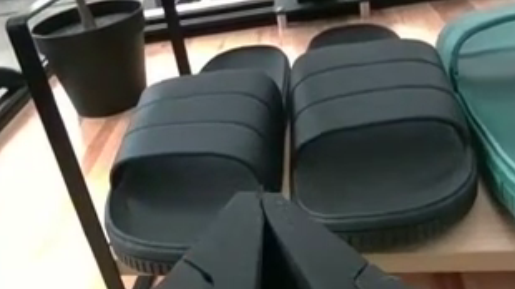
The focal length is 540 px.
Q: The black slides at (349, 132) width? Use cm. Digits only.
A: 8.7
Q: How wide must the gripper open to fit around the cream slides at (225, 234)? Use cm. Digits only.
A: not in this picture
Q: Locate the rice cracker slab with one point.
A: rice cracker slab not found
